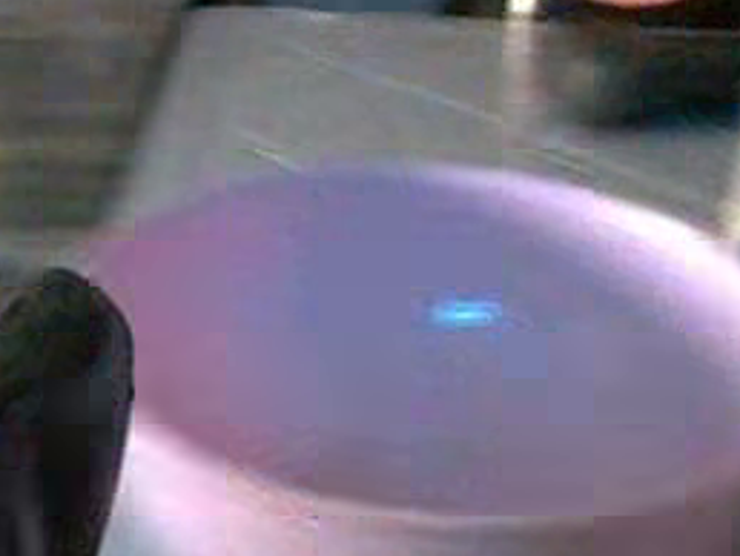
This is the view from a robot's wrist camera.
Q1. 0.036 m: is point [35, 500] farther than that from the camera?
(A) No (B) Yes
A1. (B) Yes

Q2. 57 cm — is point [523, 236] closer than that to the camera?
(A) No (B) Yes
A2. (B) Yes

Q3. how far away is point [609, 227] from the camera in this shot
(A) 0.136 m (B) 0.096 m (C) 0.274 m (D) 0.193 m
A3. (C) 0.274 m

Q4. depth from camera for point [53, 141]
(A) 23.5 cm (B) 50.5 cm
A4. (B) 50.5 cm

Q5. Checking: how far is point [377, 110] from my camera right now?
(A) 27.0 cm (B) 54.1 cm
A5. (B) 54.1 cm

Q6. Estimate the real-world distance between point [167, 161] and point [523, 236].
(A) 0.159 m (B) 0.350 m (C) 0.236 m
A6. (C) 0.236 m

